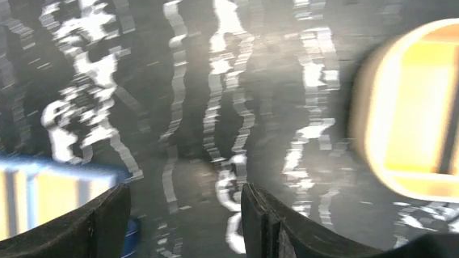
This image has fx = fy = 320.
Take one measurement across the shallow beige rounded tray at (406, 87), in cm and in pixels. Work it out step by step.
Physical size ≈ 9.3 cm
Opposite edges: (404, 35), (404, 195)
Size in the image = 195 - 35 = 160 px
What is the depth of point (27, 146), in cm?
25.9
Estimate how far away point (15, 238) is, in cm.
8.3
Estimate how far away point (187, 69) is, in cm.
23.2
